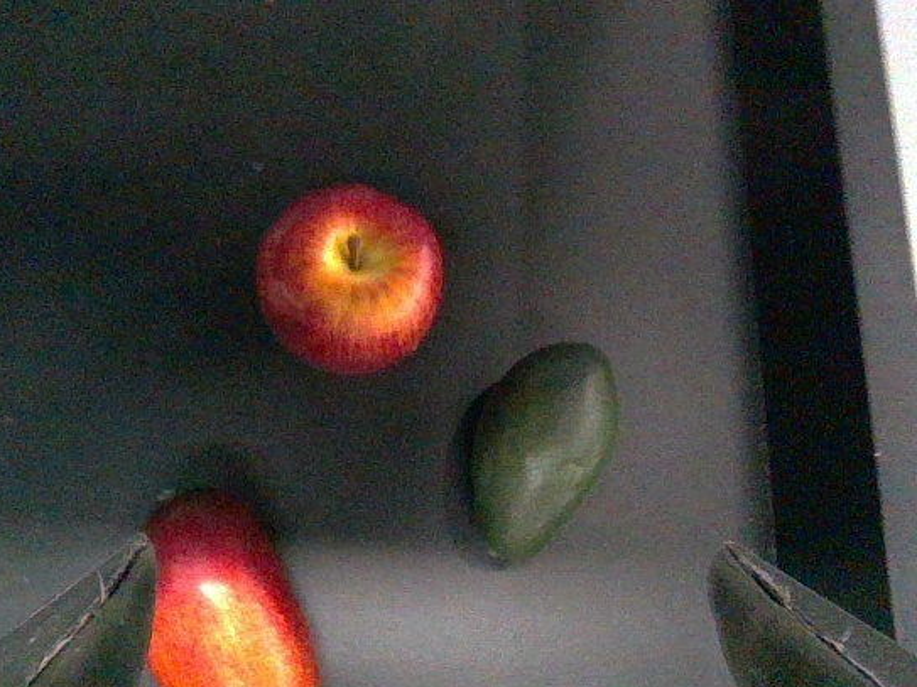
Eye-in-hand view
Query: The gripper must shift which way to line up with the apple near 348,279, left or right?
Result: left
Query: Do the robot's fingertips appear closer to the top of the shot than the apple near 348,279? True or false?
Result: false
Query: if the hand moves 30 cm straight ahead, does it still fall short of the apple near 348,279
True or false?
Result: false
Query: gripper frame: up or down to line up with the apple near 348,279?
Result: down
